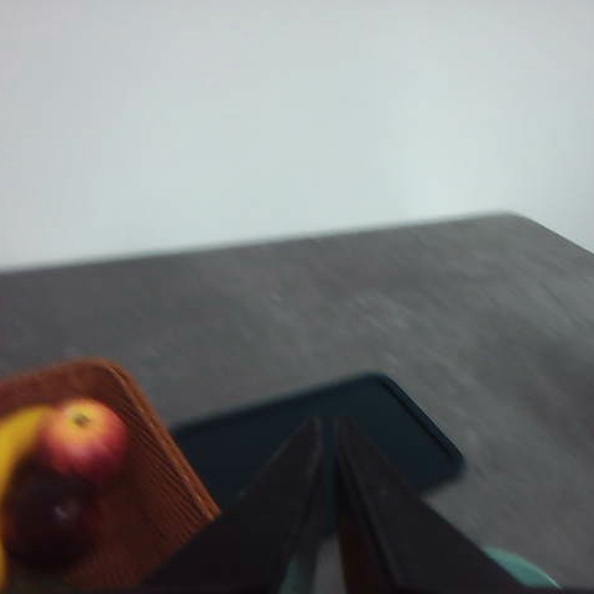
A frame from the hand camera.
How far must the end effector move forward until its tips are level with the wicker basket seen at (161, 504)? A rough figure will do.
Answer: 25 cm.
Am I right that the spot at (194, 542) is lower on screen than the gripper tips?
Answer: Yep.
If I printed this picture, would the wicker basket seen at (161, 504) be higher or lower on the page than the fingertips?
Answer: Lower.
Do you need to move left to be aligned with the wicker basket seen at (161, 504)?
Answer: Yep.
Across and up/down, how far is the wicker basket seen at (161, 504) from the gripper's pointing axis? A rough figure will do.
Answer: 13 cm to the left; 23 cm down.
